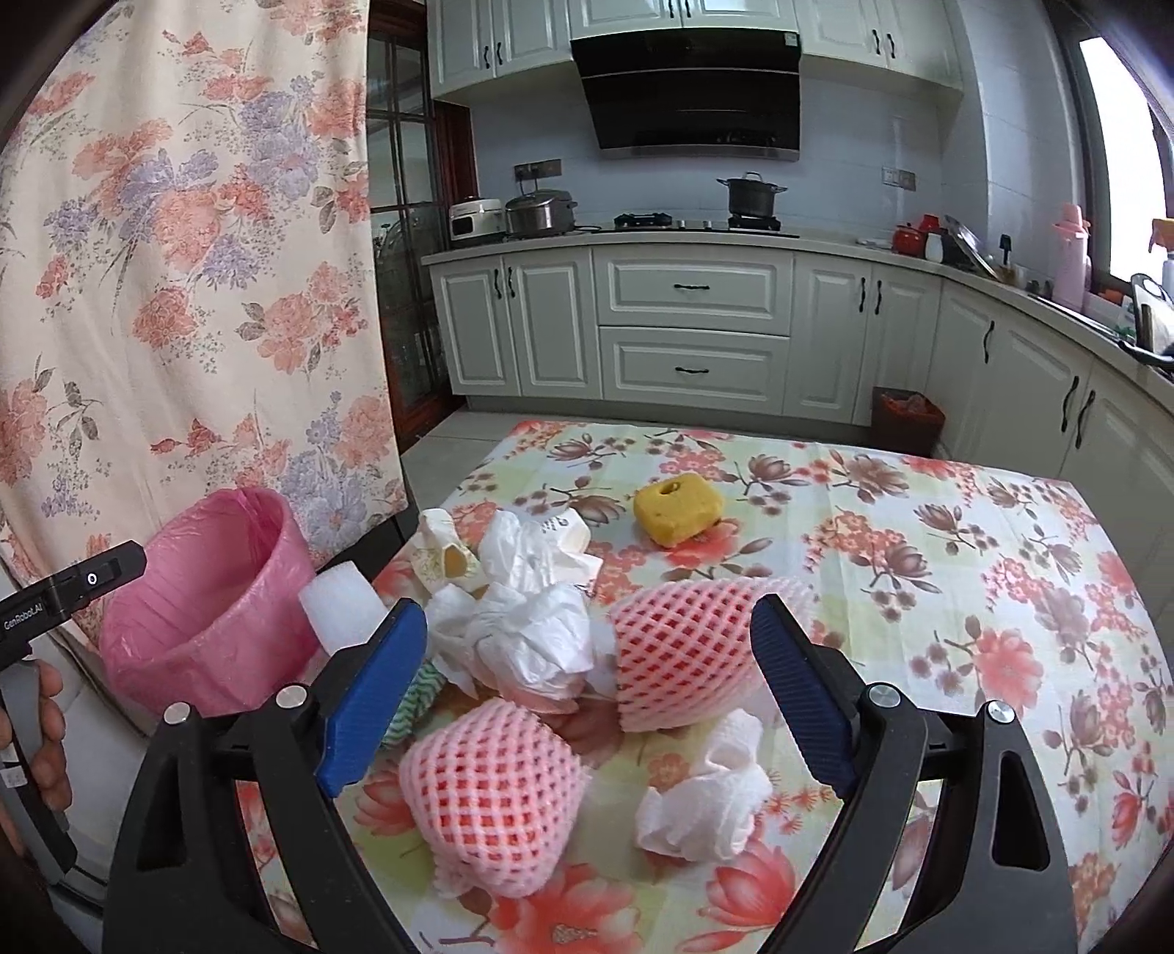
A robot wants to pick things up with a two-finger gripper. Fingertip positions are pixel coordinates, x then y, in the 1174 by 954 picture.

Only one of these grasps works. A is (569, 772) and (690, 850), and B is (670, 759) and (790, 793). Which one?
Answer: B

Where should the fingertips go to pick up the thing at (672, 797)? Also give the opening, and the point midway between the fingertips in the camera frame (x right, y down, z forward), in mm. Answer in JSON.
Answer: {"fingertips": [[657, 769], [782, 807]], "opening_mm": 70, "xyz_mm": [65, 154, 184]}

